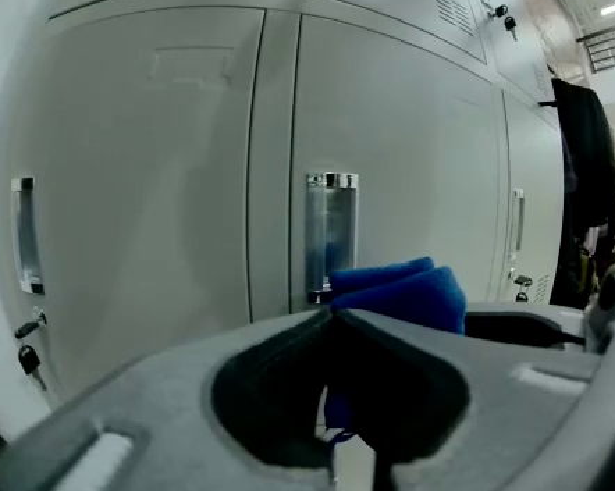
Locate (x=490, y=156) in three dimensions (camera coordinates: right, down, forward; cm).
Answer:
(22.4, -10.4, 18.6)

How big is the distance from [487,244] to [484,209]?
4.6 centimetres

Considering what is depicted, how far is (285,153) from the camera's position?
147 millimetres

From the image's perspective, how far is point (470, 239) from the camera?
0.661 ft

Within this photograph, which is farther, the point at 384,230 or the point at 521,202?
the point at 521,202

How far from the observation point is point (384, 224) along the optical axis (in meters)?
0.174

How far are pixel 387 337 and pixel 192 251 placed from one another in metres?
0.140

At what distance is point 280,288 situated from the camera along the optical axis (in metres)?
0.169

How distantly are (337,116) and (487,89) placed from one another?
0.760 feet

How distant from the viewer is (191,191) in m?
0.141

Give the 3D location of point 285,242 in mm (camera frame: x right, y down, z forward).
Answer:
(-17, -2, 162)

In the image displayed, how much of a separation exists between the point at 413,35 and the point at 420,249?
233 mm

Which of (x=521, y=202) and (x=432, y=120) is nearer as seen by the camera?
(x=432, y=120)

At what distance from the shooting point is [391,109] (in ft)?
0.501

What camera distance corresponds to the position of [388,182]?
0.549 feet

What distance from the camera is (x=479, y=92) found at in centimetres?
16.6

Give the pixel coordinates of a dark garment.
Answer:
(585, 194)

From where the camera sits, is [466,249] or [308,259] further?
[466,249]
